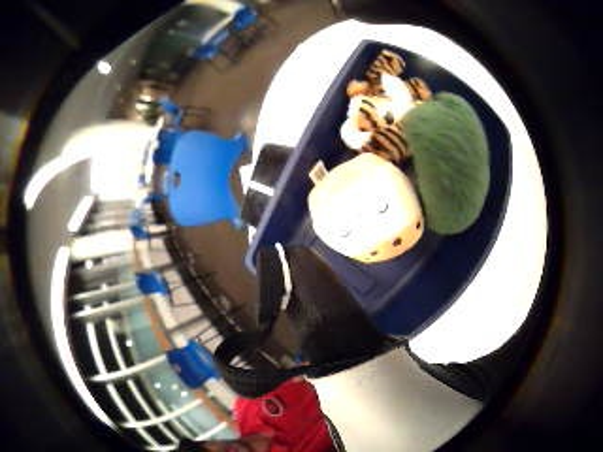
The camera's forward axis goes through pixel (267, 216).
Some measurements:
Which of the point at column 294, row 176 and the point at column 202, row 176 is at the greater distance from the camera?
point at column 202, row 176
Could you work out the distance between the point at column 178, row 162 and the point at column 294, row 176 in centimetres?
73.1
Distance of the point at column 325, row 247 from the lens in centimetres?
23.8
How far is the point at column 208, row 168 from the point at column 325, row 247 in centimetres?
61.5
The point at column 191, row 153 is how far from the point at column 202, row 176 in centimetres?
14.4
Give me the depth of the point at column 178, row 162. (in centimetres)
66.5
